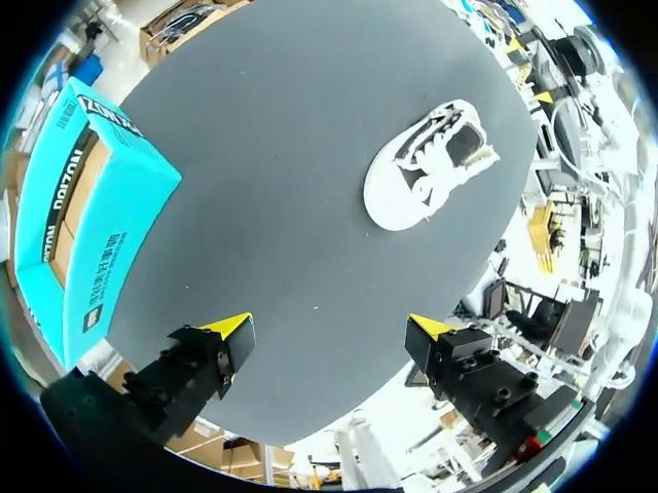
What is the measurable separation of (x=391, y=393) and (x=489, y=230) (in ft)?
5.308

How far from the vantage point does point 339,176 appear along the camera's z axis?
271 mm

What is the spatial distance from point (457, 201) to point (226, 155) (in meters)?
0.357

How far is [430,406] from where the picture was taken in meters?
1.572

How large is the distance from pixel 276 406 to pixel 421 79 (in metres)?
0.636

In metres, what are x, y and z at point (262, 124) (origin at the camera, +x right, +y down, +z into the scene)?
(-0.087, -0.148, 0.239)

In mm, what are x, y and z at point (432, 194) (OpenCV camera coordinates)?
(120, -55, 234)

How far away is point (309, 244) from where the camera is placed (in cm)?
27.5

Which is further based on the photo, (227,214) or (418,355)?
(227,214)

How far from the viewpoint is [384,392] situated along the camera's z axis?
1.351 meters

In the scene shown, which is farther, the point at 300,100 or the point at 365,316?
the point at 365,316

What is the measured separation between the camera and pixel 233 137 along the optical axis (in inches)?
9.17

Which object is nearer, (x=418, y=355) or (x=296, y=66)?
(x=418, y=355)

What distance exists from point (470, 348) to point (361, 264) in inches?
9.07

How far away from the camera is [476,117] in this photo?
263 millimetres

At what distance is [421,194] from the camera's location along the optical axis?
0.234m

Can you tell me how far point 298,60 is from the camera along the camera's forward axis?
232mm

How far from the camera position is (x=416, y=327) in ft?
0.322

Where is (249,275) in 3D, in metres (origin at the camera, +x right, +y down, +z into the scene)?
(-0.105, 0.045, 0.263)

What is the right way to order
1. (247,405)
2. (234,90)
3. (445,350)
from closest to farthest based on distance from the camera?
(445,350) < (234,90) < (247,405)

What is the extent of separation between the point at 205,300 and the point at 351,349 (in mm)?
231

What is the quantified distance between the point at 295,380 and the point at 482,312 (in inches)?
47.13

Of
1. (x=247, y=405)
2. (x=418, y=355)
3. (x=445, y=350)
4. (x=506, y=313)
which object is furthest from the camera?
(x=506, y=313)
